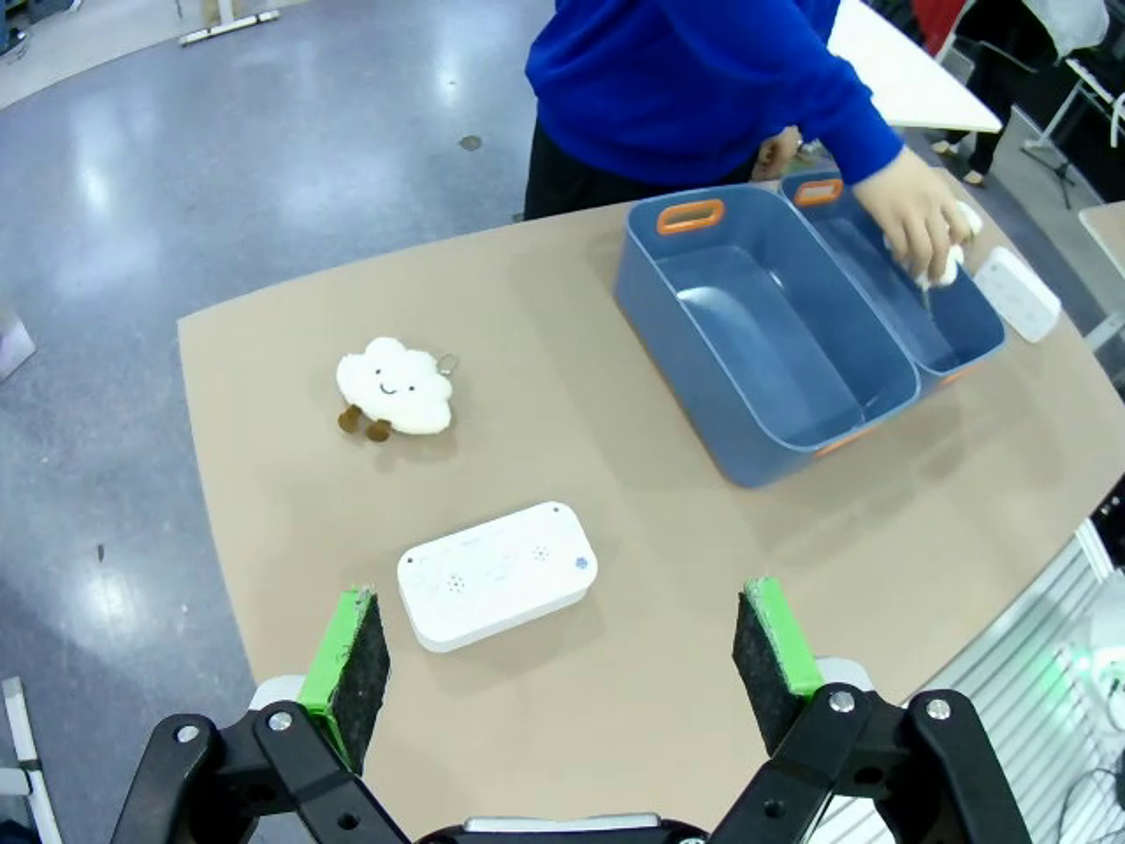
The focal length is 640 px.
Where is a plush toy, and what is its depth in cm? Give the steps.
Location: (392, 385)
Opposite edges: (342, 390), (451, 386)
Size in pixels = sqrt((451 - 342)^2 + (390 - 386)^2) = 109 px
Physical size: about 9.0 cm
Depth = focal length * physical size / size in pixels = 640 * 9.0 / 109 = 52.8 cm
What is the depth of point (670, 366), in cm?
57.0
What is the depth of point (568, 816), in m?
0.400
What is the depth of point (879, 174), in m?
0.547
